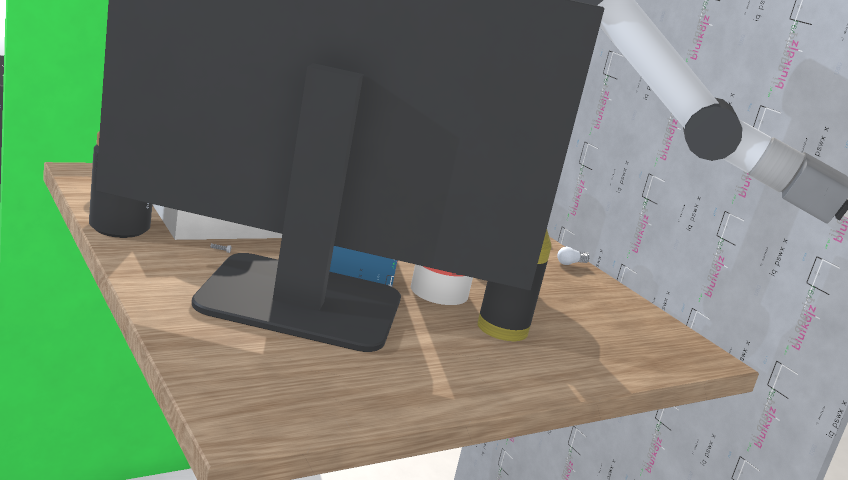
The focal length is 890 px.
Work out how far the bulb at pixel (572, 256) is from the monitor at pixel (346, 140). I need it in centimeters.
50.0 cm
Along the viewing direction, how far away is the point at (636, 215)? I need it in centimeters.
158.0 cm
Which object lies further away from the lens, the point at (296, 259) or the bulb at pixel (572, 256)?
The bulb at pixel (572, 256)
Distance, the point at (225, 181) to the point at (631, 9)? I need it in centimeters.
54.2 cm
